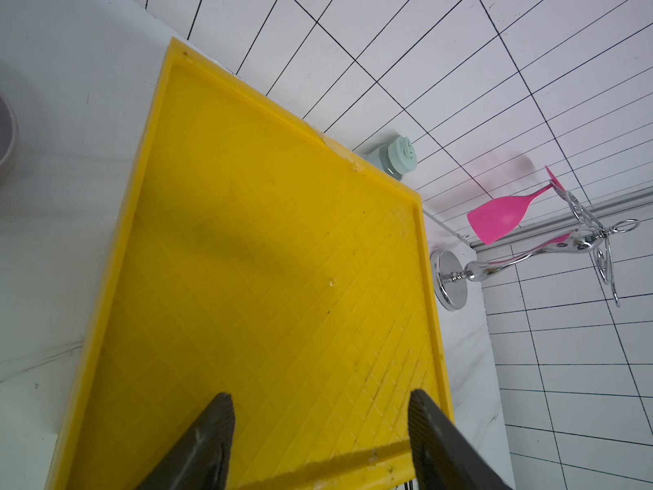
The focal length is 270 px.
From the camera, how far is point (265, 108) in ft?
0.482

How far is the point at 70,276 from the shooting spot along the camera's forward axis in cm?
23.8

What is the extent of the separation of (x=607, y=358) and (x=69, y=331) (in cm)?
99.4

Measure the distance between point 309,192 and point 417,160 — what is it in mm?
529

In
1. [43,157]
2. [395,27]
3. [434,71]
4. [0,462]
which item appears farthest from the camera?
[434,71]

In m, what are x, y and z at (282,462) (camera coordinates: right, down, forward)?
(-0.018, 0.080, 0.107)

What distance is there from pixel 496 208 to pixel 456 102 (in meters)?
0.254

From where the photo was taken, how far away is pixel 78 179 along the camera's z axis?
10.28 inches

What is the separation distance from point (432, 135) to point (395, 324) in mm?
487

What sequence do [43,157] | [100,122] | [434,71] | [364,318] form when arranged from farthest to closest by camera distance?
[434,71] → [100,122] → [43,157] → [364,318]

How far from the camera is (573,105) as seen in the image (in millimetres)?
499

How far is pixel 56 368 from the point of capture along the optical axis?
0.712ft

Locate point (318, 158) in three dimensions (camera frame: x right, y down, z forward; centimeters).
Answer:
(-0.5, -5.0, 17.1)

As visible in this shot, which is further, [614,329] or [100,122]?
[614,329]

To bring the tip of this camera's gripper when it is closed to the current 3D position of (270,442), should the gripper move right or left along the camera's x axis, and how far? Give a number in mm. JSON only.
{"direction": "left", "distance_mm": 18}

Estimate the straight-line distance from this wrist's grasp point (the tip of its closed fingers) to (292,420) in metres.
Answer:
0.029

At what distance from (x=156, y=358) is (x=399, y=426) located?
0.436 ft

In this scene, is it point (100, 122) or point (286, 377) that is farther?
point (100, 122)

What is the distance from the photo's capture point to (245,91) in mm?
140

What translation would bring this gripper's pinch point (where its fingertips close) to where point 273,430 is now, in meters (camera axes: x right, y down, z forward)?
(-0.017, 0.019, 0.013)

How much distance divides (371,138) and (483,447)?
2.274 feet

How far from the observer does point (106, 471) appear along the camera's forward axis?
7.4 cm

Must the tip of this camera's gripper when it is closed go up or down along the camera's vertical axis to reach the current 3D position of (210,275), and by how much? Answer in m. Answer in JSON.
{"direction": "up", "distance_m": 0.039}

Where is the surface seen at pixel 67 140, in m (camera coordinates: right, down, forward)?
(-0.260, -0.097, 0.262)

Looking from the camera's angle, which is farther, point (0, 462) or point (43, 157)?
point (43, 157)

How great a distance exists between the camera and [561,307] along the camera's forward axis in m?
0.757

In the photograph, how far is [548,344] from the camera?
0.752 meters
